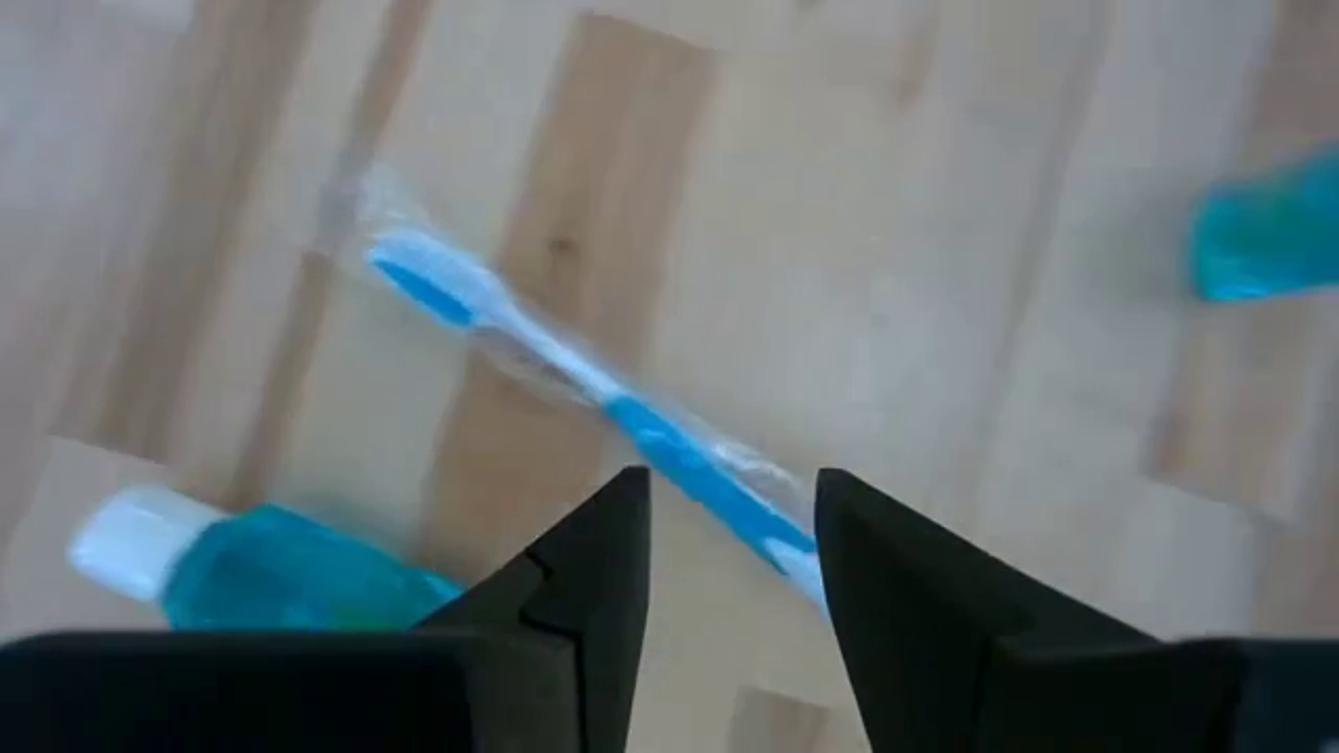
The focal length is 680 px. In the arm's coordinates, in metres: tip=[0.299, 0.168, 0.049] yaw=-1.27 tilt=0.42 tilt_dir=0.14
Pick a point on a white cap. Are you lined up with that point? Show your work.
White cap: pixel (132, 542)
Spot straight below the gripper: (697, 466)
Error right in the picture: about -0.120 m
Error up in the picture: about -0.015 m
Picture right, in the arm's axes = (cos(yaw), sin(yaw)) = (cos(-1.27), sin(-1.27)) = (0.296, -0.955)
Picture up, in the arm's axes = (-sin(yaw), cos(yaw)) = (0.955, 0.296)
Move = error right * picture right + error up * picture up = -0.120 * (0.296, -0.955) + (-0.015) * (0.955, 0.296) = (-0.050, 0.110) m
Target = tip + move = (0.299, 0.168) + (-0.050, 0.110) = (0.249, 0.278) m
Distance to move = sqrt((-0.050)^2 + 0.110^2) = 0.121 m
Lined up (within 0.02 m)? 0.121 >= 0.02, so no
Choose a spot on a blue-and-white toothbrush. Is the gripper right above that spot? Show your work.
Blue-and-white toothbrush: pixel (434, 272)
Spot straight below the gripper: (697, 466)
Error right in the picture: about -0.063 m
Error up in the picture: about 0.045 m
Picture right, in the arm's axes = (cos(yaw), sin(yaw)) = (cos(-1.27), sin(-1.27)) = (0.296, -0.955)
Picture up, in the arm's axes = (-sin(yaw), cos(yaw)) = (0.955, 0.296)
Move = error right * picture right + error up * picture up = -0.063 * (0.296, -0.955) + 0.045 * (0.955, 0.296) = (0.024, 0.073) m
Target = tip + move = (0.299, 0.168) + (0.024, 0.073) = (0.323, 0.241) m
Distance to move = sqrt(0.024^2 + 0.073^2) = 0.077 m
Lined up (within 0.02 m)? 0.077 >= 0.02, so no
